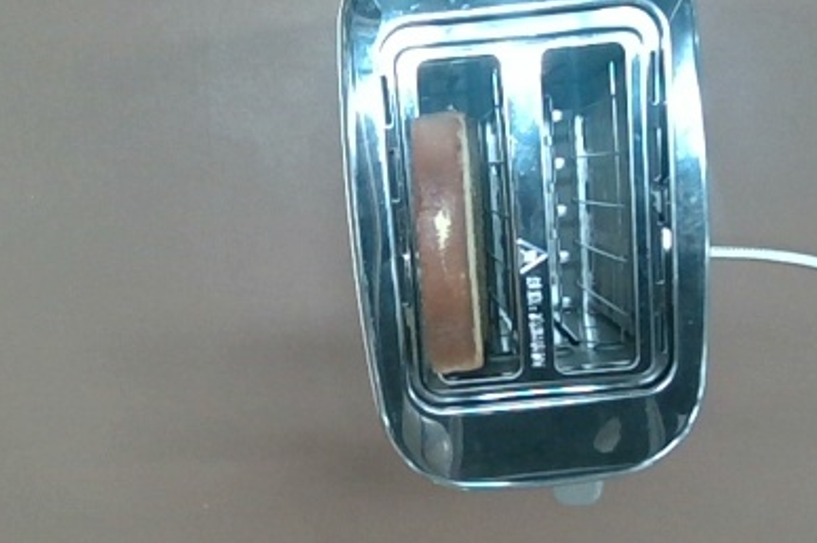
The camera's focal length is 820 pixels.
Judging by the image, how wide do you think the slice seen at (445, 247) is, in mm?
22 mm.

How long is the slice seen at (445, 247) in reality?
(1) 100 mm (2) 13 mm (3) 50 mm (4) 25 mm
1

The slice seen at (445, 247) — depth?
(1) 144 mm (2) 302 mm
2

